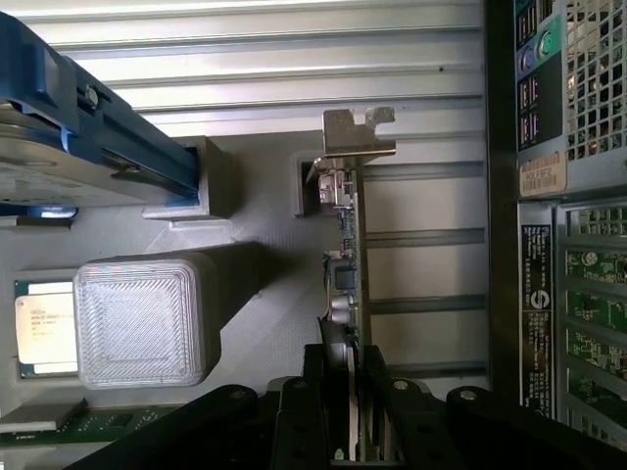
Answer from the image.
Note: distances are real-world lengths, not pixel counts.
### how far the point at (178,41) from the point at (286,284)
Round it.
16 cm

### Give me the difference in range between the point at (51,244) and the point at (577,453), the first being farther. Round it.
15 cm

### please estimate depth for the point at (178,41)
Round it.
23 cm

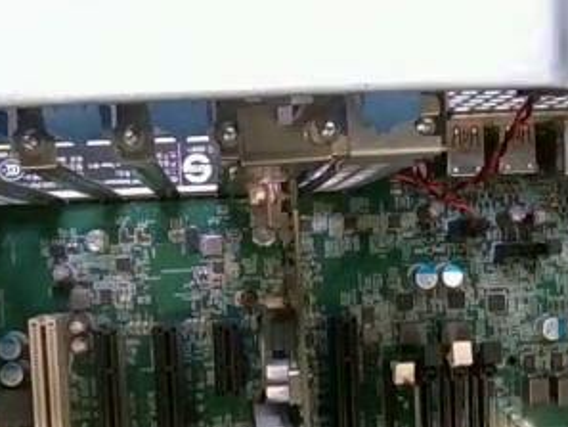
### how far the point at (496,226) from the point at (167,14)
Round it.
19 cm

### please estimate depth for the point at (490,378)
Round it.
27 cm

